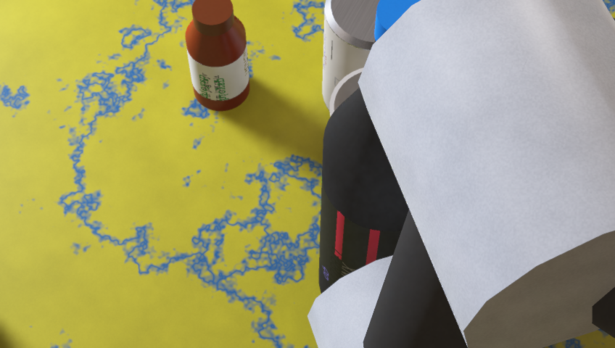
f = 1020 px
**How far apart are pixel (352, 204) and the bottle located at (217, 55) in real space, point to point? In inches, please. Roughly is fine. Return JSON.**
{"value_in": 9}

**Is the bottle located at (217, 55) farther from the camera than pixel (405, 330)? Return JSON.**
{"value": true}

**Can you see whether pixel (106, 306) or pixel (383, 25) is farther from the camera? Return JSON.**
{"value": "pixel (106, 306)"}

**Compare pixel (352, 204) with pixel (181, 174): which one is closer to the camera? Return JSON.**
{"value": "pixel (352, 204)"}

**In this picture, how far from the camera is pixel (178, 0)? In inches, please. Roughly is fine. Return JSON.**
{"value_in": 34}

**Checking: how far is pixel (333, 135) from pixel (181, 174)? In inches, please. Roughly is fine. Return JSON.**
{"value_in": 10}

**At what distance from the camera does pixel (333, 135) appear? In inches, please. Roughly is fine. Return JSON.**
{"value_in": 22}

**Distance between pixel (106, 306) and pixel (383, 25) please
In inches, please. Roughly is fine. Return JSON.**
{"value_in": 14}

